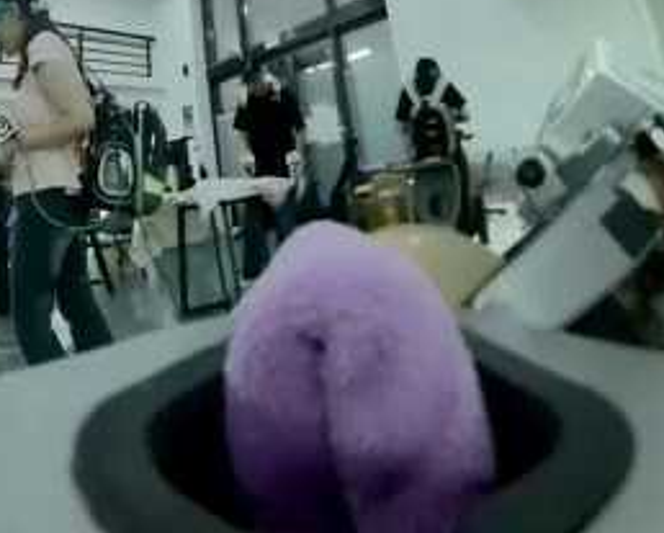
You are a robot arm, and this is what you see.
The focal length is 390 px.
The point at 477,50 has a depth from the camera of 115.4 inches.
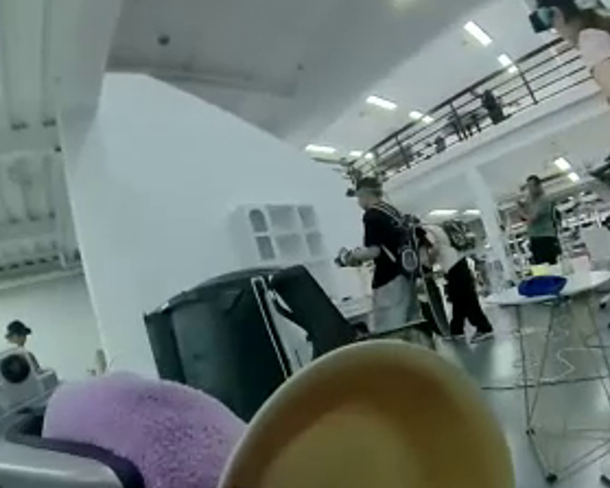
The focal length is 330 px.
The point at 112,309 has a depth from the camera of 60.3 inches.
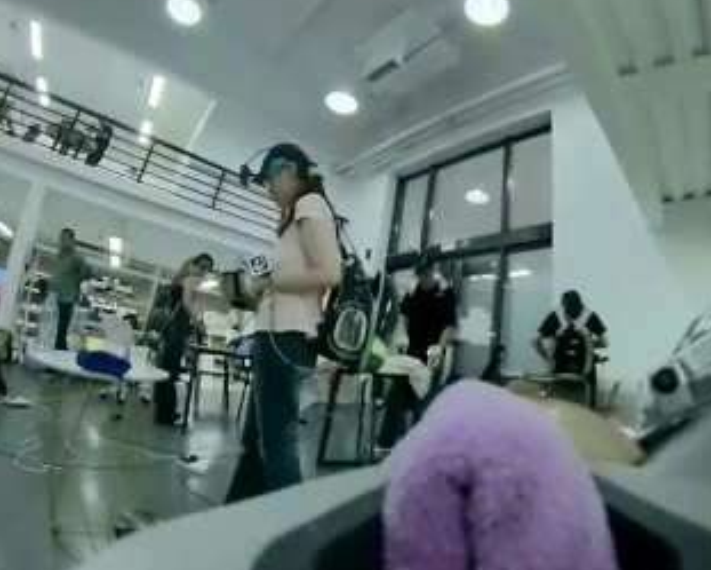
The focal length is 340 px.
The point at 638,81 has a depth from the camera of 52.9 inches.
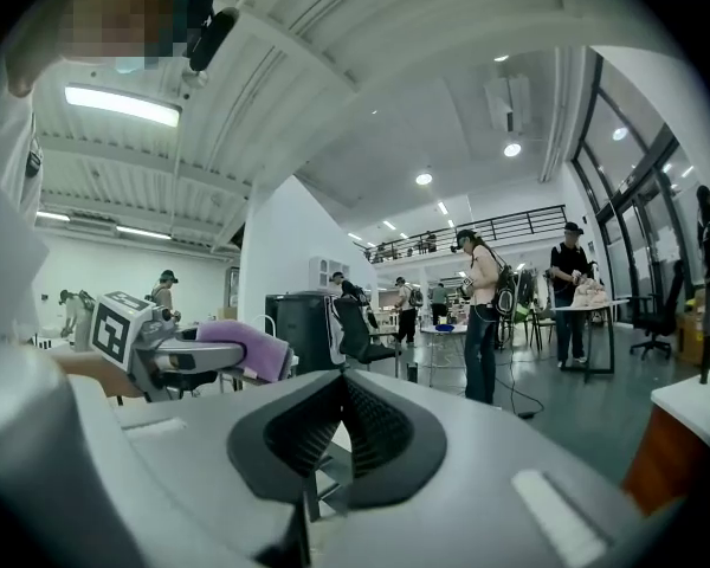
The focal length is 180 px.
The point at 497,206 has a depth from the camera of 179.4 inches.
